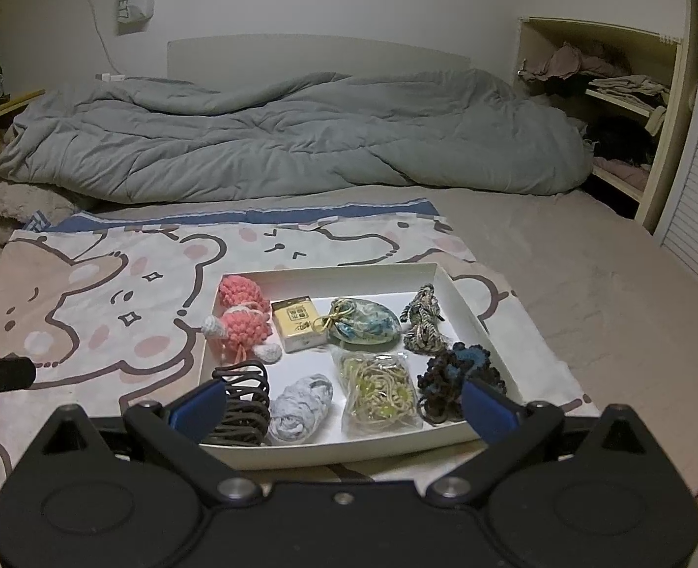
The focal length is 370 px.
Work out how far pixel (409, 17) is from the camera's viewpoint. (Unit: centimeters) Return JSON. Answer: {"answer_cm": 110.5}
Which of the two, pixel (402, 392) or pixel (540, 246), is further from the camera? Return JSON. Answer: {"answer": "pixel (540, 246)"}
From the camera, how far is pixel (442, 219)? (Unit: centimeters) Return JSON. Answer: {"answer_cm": 72.5}
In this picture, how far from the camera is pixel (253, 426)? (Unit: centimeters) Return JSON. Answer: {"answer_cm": 30.4}
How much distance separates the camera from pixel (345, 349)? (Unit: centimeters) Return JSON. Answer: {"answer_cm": 44.1}
